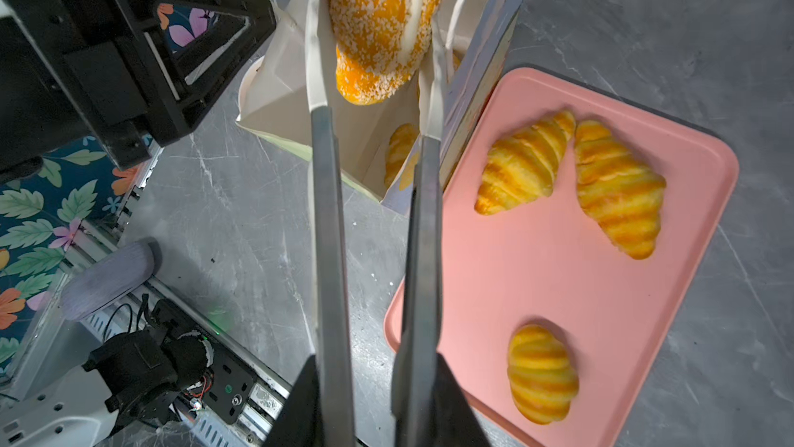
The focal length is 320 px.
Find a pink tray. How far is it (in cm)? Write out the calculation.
Position in the image: (532, 262)
Endpoints: (484, 415), (629, 105)
Span in the image = √((629 − 484)² + (415 − 105)²) = 342 px
Real span ≈ 38.3 cm
Distance from the camera = focal length × real span / span in the image = 320 × 38.3 / 342 = 35.8 cm
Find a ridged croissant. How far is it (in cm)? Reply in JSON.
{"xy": [526, 155], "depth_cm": 36.8}
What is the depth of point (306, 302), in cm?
45.5
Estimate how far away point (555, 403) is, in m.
0.329
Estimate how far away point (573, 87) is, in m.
0.404
